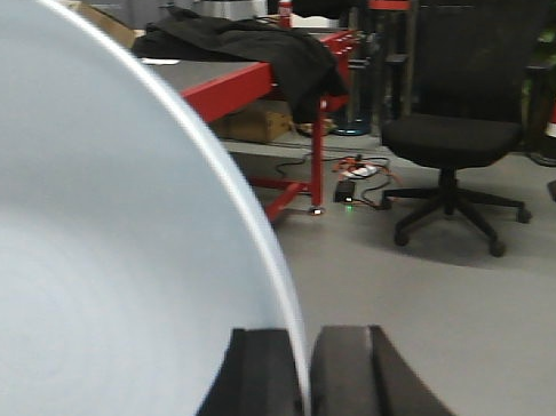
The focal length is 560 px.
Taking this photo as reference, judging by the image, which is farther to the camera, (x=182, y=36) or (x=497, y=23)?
(x=497, y=23)

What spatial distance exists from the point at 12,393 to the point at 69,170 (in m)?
0.07

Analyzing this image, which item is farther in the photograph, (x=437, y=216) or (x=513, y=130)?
(x=437, y=216)

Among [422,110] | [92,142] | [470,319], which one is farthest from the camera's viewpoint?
[422,110]

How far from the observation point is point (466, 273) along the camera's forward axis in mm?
2140

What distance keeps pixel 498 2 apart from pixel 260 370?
2562 millimetres

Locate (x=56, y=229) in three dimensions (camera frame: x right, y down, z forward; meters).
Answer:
(-0.059, 0.006, 0.156)

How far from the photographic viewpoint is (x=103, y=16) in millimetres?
2112

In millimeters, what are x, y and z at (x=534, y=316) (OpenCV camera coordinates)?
(856, 361, 1856)

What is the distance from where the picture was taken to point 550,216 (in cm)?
257.6

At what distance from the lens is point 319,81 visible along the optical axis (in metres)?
2.19

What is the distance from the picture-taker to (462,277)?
2115 millimetres

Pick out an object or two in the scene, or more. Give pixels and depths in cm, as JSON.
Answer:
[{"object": "plate", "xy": [74, 278], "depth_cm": 15.6}]

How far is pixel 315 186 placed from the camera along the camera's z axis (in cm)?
270.4

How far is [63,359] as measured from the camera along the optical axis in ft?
0.53

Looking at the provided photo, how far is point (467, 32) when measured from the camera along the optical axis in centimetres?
239.4

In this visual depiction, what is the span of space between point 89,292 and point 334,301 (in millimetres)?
1901

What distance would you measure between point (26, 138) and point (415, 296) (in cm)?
197.6
